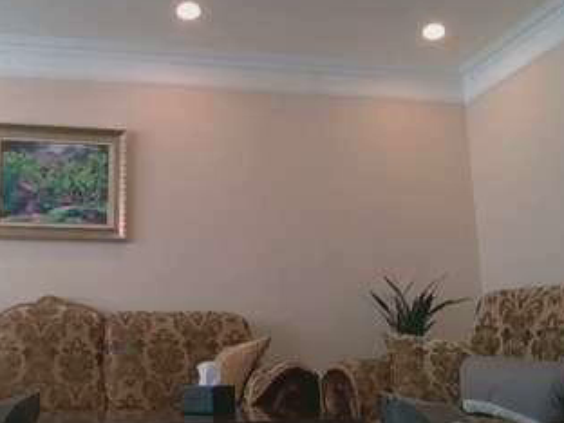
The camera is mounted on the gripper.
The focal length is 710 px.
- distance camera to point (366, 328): 4.1 m
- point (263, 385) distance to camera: 2.9 m
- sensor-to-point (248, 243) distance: 4.0 m
